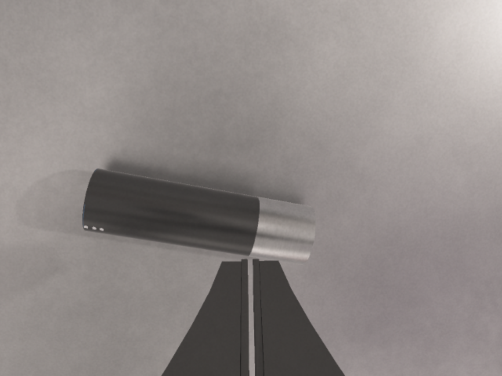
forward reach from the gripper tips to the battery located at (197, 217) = 0.026 m
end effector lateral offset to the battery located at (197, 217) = left by 0.014 m
